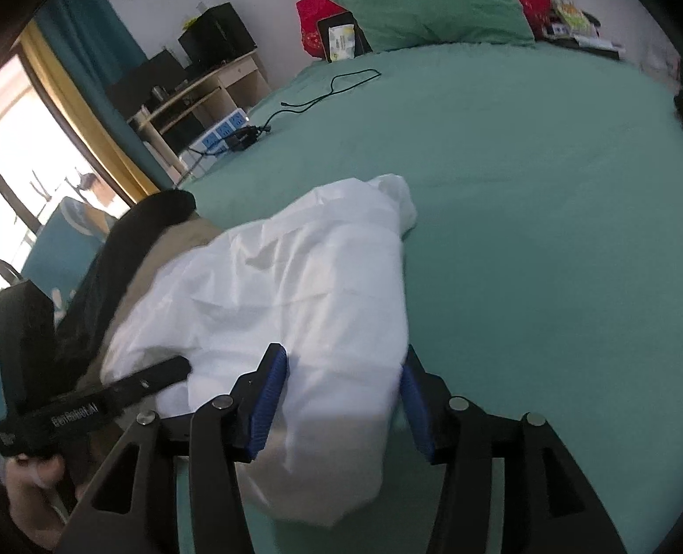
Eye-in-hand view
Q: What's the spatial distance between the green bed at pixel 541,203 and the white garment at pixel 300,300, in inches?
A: 7.3 in
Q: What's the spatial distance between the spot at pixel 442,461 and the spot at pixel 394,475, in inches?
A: 2.0 in
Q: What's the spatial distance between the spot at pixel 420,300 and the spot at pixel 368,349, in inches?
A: 2.5 in
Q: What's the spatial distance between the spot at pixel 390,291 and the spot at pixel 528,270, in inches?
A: 3.7 in
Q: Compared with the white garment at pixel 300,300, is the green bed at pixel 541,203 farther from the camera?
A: yes
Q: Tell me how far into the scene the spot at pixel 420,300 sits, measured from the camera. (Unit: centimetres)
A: 16.0 cm
